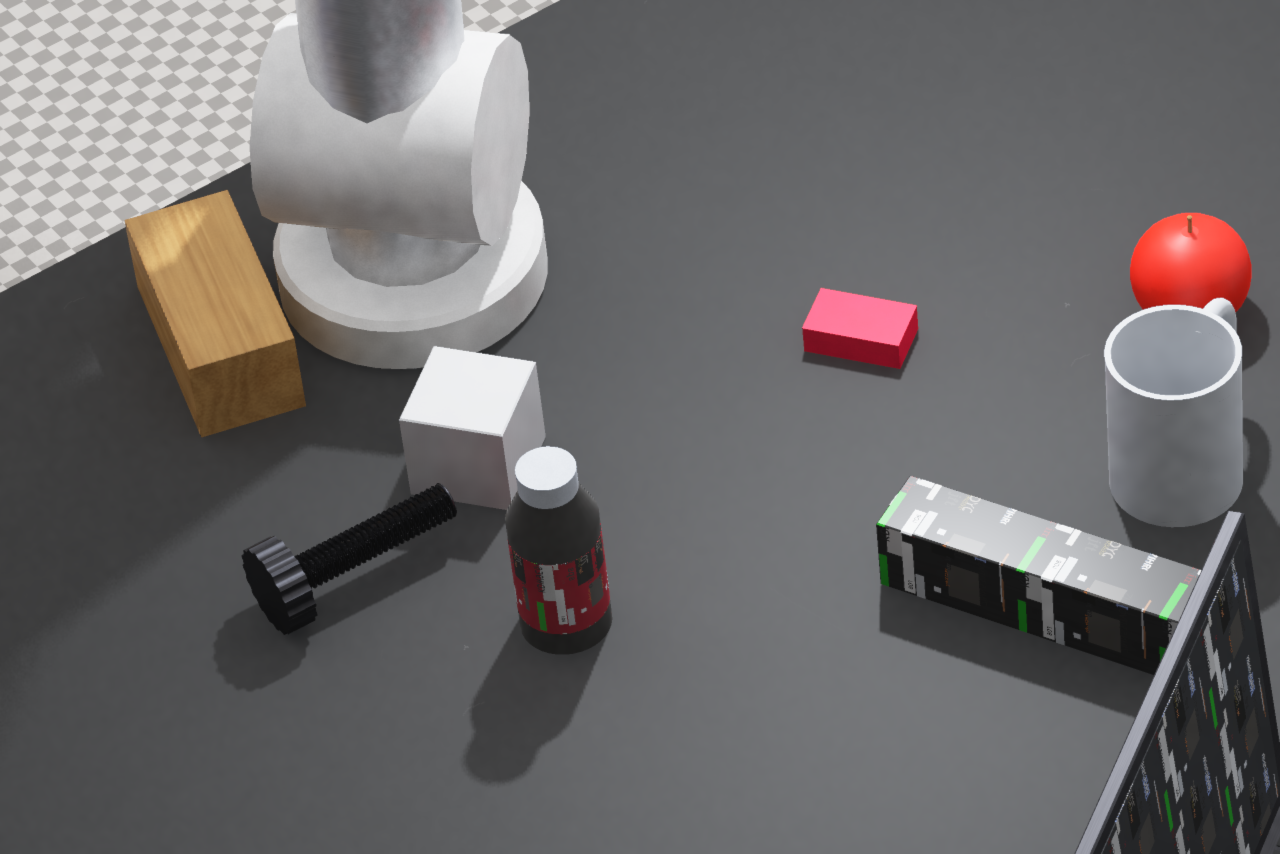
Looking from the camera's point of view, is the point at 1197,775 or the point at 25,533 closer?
the point at 1197,775

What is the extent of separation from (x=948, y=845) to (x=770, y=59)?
0.587m

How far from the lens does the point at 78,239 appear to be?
4.244 metres

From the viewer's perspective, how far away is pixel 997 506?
2804 millimetres

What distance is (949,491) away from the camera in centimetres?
281.5

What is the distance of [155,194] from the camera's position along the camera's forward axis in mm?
4273

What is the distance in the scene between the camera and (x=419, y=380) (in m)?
2.887

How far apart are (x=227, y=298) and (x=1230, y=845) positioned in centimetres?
64.4

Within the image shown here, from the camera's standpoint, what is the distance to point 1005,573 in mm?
2779

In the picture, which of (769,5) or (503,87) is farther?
(769,5)

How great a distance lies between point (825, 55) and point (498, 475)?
38.2 centimetres

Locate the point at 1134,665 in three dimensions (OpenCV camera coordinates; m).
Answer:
(0.243, 0.117, 2.777)

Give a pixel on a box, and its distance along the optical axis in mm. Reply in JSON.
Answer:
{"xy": [1032, 574], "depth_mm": 2770}

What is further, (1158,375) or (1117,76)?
(1117,76)

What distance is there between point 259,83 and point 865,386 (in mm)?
351

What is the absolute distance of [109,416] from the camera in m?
2.968

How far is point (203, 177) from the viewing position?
428.2cm

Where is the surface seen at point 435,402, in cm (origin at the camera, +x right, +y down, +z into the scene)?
(-10.4, -1.2, 287.5)

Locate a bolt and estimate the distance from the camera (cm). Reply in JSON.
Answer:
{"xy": [319, 564], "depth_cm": 283.6}
